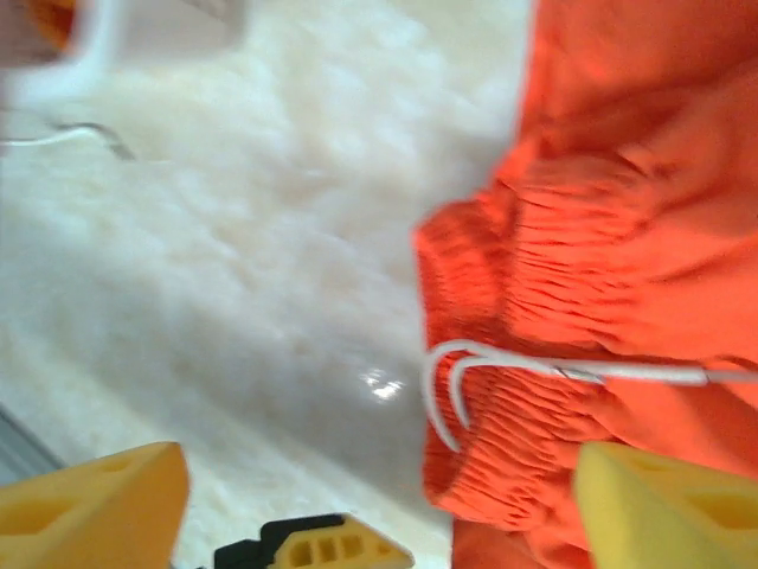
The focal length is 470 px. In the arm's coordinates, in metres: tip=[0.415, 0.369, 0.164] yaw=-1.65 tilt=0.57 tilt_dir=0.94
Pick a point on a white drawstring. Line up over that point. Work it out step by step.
White drawstring: pixel (474, 362)
Spot straight below the gripper: (508, 340)
Error right in the picture ≈ -0.014 m
Error up in the picture ≈ -0.012 m
Picture right, in the arm's axes = (cos(yaw), sin(yaw)) = (cos(-1.65), sin(-1.65)) = (-0.079, -0.997)
Picture up, in the arm's axes = (-sin(yaw), cos(yaw)) = (0.997, -0.079)
Move = error right · picture right + error up · picture up = -0.014 · (-0.079, -0.997) + (-0.012) · (0.997, -0.079) = (-0.011, 0.015) m
Target = tip + move = (0.415, 0.369) + (-0.011, 0.015) = (0.404, 0.384) m
Distance to move = √((-0.011)² + 0.015²) = 0.019 m
Lined up already (within 0.02 m)? 0.019 < 0.02, so yes
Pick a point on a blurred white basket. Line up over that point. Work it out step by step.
Blurred white basket: pixel (142, 36)
Spot straight below the gripper: (508, 340)
Error right in the picture ≈ -0.153 m
Error up in the picture ≈ 0.127 m
Picture right, in the arm's axes = (cos(yaw), sin(yaw)) = (cos(-1.65), sin(-1.65)) = (-0.079, -0.997)
Picture up, in the arm's axes = (-sin(yaw), cos(yaw)) = (0.997, -0.079)
Move = error right · picture right + error up · picture up = -0.153 · (-0.079, -0.997) + 0.127 · (0.997, -0.079) = (0.139, 0.143) m
Target = tip + move = (0.415, 0.369) + (0.139, 0.143) = (0.554, 0.512) m
Distance to move = √(0.139² + 0.143²) = 0.199 m
Lined up already (within 0.02 m)? 0.199 ≥ 0.02, so no
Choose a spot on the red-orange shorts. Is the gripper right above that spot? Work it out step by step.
Red-orange shorts: pixel (628, 178)
Spot straight below the gripper: (508, 340)
Error right in the picture ≈ 0.038 m
Error up in the picture ≈ 0.060 m
Picture right, in the arm's axes = (cos(yaw), sin(yaw)) = (cos(-1.65), sin(-1.65)) = (-0.079, -0.997)
Picture up, in the arm's axes = (-sin(yaw), cos(yaw)) = (0.997, -0.079)
Move = error right · picture right + error up · picture up = 0.038 · (-0.079, -0.997) + 0.060 · (0.997, -0.079) = (0.057, -0.043) m
Target = tip + move = (0.415, 0.369) + (0.057, -0.043) = (0.472, 0.326) m
Distance to move = √(0.057² + (-0.043)²) = 0.071 m
Lined up (within 0.02 m)? 0.071 ≥ 0.02, so no
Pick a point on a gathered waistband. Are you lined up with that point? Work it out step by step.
Gathered waistband: pixel (521, 273)
Spot straight below the gripper: (508, 340)
Error right in the picture ≈ 0.006 m
Error up in the picture ≈ 0.029 m
Picture right, in the arm's axes = (cos(yaw), sin(yaw)) = (cos(-1.65), sin(-1.65)) = (-0.079, -0.997)
Picture up, in the arm's axes = (-sin(yaw), cos(yaw)) = (0.997, -0.079)
Move = error right · picture right + error up · picture up = 0.006 · (-0.079, -0.997) + 0.029 · (0.997, -0.079) = (0.028, -0.008) m
Target = tip + move = (0.415, 0.369) + (0.028, -0.008) = (0.443, 0.361) m
Distance to move = √(0.028² + (-0.008)²) = 0.029 m
Lined up (within 0.02 m)? 0.029 ≥ 0.02, so no
